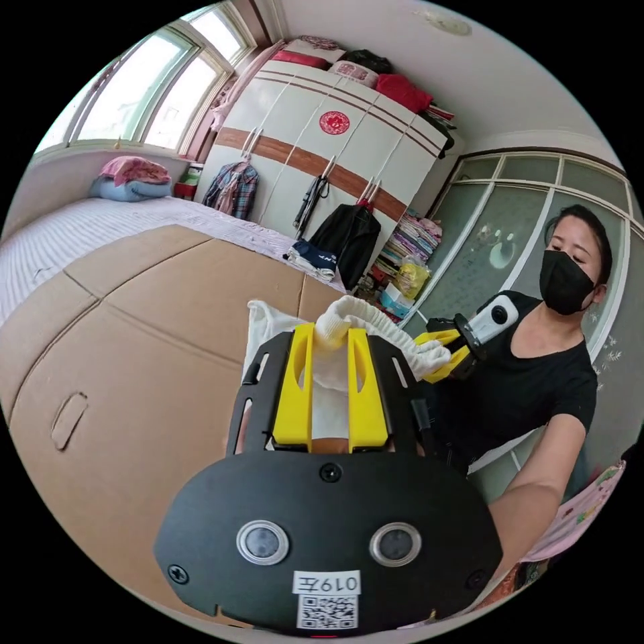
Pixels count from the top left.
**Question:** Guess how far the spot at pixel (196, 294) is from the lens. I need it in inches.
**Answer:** 20.2

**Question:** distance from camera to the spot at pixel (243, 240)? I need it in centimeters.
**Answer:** 118.2

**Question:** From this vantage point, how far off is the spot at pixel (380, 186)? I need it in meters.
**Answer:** 2.128

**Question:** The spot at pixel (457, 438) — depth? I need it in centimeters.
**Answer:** 52.4

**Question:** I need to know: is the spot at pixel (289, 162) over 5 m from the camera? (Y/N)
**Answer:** N

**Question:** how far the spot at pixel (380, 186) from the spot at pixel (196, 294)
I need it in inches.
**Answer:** 106.6

